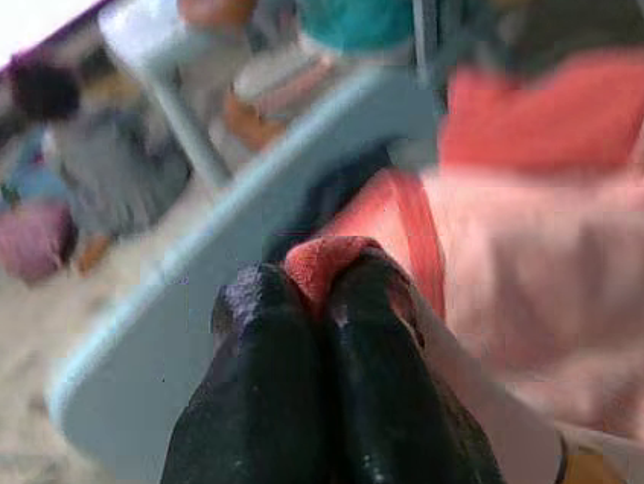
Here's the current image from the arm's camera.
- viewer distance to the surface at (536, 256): 211 millimeters
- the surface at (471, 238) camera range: 215 millimeters
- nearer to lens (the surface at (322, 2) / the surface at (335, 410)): the surface at (335, 410)
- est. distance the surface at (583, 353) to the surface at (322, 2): 955 millimeters
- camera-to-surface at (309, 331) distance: 76 millimeters
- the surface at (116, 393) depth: 401 millimeters
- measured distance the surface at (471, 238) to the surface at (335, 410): 159 millimeters
